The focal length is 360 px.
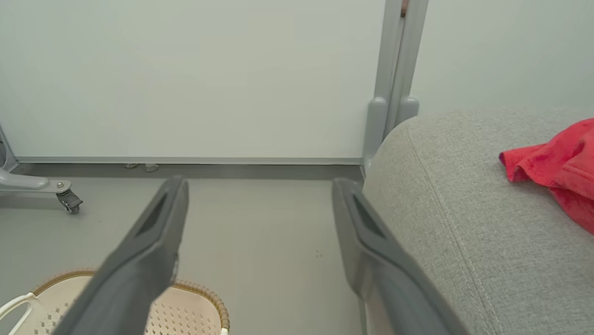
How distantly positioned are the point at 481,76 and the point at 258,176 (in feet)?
1.830

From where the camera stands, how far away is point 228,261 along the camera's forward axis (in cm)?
72.3

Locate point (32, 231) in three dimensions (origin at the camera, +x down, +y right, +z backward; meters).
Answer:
(0.153, -0.622, -0.772)

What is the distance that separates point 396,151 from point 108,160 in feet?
2.463

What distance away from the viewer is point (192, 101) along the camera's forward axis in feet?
2.681

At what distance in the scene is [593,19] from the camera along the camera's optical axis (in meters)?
0.742

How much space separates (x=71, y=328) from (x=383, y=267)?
0.062 metres

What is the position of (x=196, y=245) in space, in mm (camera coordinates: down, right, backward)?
(168, -214, -754)

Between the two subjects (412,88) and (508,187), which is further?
(412,88)

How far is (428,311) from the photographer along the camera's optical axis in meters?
0.071

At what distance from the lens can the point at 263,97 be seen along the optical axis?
81.8 centimetres

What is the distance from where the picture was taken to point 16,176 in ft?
2.582

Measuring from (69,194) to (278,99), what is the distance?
54.8 centimetres

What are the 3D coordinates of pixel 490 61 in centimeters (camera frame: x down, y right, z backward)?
(-21.7, 39.3, -78.5)

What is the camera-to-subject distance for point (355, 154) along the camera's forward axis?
905mm

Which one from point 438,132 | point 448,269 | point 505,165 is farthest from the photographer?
point 438,132

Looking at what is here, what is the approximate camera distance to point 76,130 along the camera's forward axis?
0.850m

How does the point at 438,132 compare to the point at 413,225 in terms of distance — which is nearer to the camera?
the point at 413,225

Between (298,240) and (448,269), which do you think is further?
(298,240)

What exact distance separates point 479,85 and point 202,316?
71.6cm

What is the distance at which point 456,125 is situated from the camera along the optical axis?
46.9 cm

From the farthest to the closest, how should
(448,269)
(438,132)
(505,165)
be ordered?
(438,132) → (505,165) → (448,269)

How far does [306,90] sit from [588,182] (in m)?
0.584
